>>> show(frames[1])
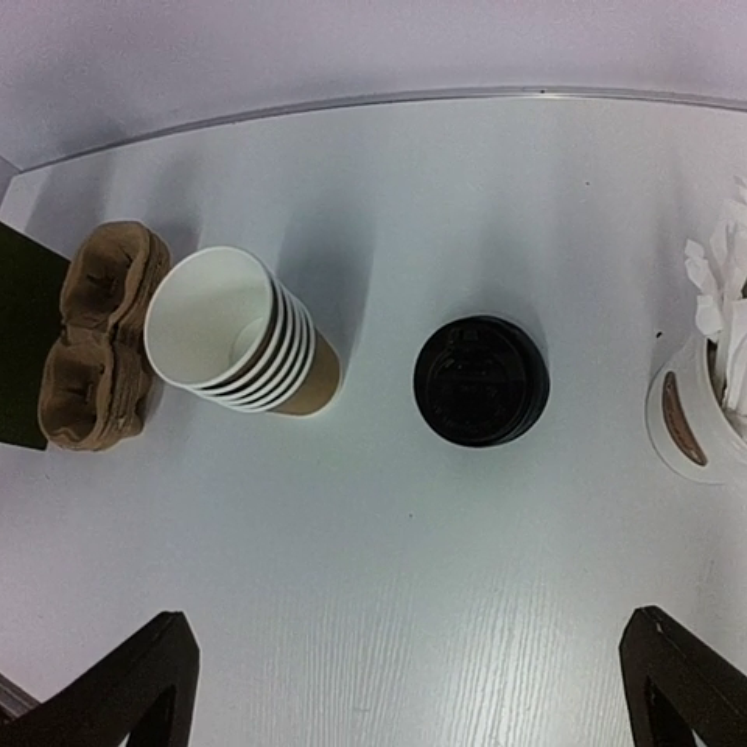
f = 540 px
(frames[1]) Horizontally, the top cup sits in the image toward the left.
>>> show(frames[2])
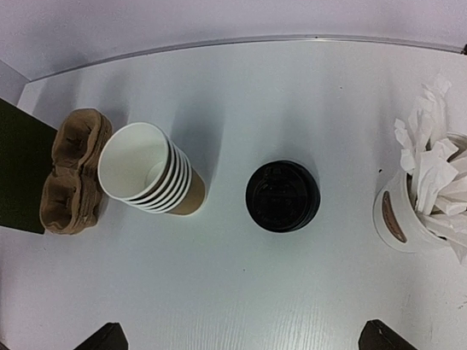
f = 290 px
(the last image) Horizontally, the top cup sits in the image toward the left.
